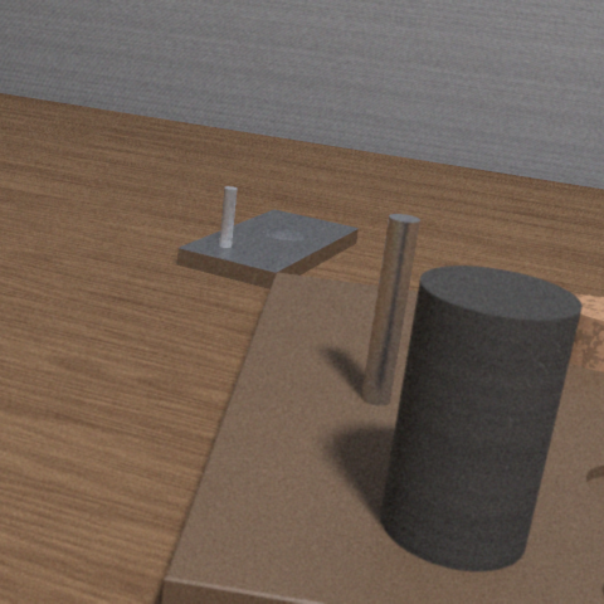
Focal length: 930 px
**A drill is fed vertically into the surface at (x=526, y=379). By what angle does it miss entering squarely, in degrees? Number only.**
90

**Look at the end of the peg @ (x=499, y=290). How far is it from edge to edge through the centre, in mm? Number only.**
32

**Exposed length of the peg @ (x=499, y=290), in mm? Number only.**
56

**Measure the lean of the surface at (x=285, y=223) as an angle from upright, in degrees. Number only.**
89

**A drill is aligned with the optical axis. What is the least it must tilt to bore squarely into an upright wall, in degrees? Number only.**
19

